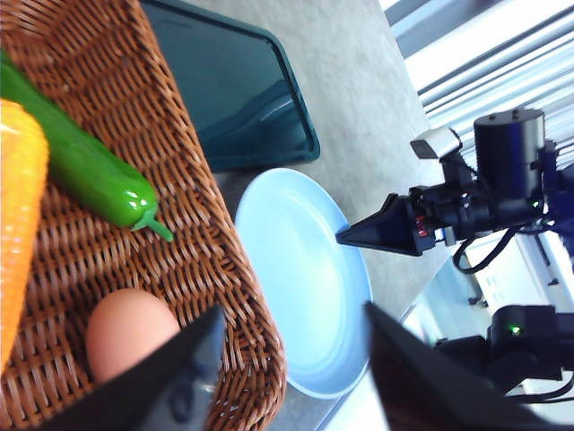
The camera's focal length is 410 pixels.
**Question:** Could you check if the yellow corn cob at pixel column 22, row 215 is closer to the camera than 400 mm?
**Answer:** Yes

**Question:** closer one? the egg at pixel column 130, row 332 / the basket at pixel column 211, row 242
**Answer:** The egg

**Question:** Depth of the green pepper at pixel column 91, row 175 from the viewer?
**Answer:** 214 mm

**Question:** Find the depth of the plate at pixel column 305, row 278.
**Answer:** 391 mm

**Question:** Find the depth of the spot at pixel column 155, row 286.
**Answer:** 248 mm

**Question:** I want to know how far the yellow corn cob at pixel column 22, row 215 is from the green pepper at pixel column 91, row 175.
**Answer:** 49 mm

**Question:** How far from the basket at pixel column 211, row 242 is the egg at pixel column 130, row 332?
**Answer:** 68 mm

**Question:** How far do you reckon the plate at pixel column 305, row 278 is from the spot at pixel column 255, row 133?
**Answer:** 151 mm

